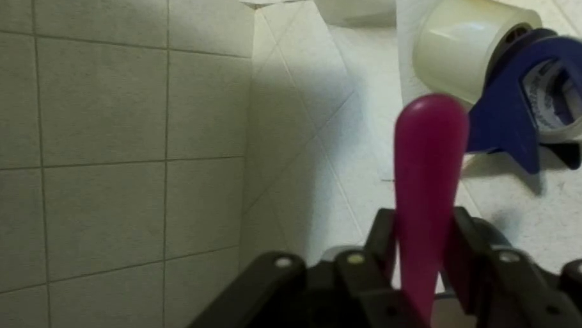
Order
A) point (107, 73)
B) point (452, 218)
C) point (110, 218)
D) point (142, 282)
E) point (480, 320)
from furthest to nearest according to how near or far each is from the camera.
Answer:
point (142, 282)
point (110, 218)
point (107, 73)
point (452, 218)
point (480, 320)

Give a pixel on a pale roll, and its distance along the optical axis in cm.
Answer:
[453, 47], 26.0 cm

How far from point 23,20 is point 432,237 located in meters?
0.373

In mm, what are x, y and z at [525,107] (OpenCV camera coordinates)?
(115, -28, 224)

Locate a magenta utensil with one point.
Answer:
(432, 146)

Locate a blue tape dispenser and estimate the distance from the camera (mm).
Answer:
(508, 113), 230 mm

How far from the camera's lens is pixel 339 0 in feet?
1.109

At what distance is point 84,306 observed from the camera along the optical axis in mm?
468

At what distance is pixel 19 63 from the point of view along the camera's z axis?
15.57 inches

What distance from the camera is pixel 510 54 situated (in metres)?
0.235

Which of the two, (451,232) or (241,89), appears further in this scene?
(241,89)

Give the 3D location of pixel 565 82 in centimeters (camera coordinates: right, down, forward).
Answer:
(15.4, -4.6, 25.4)

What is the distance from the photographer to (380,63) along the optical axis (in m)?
0.365

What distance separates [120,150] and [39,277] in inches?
5.24

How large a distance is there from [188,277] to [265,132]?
0.604ft

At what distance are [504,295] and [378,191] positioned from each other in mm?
279

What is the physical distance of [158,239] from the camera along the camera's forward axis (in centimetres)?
50.1

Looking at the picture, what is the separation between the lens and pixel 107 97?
0.441 metres

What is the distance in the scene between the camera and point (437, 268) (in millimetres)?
165

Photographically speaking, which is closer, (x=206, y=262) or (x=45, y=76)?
(x=45, y=76)
